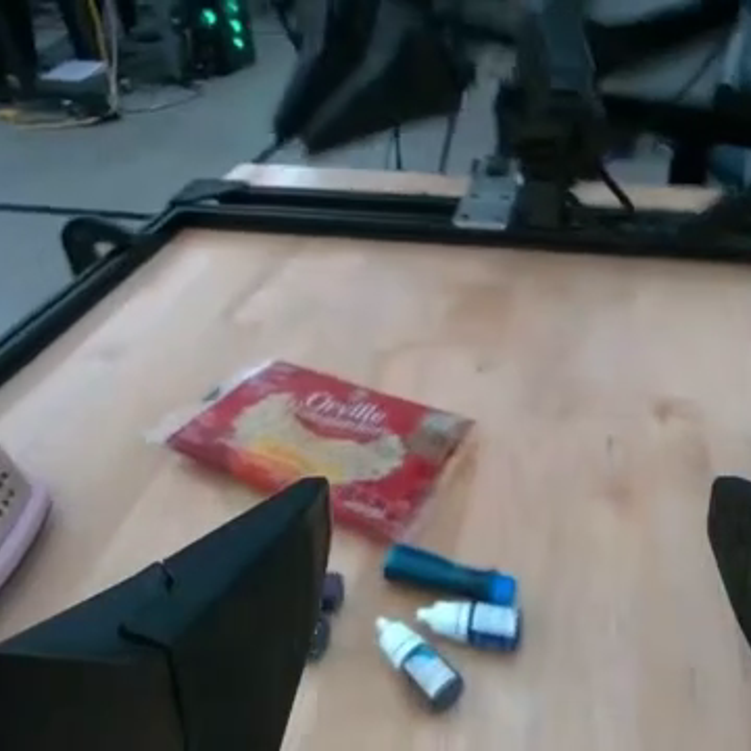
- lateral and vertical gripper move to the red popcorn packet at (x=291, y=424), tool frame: left by 11.3 cm, down by 11.1 cm
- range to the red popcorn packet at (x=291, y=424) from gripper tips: 32.7 cm
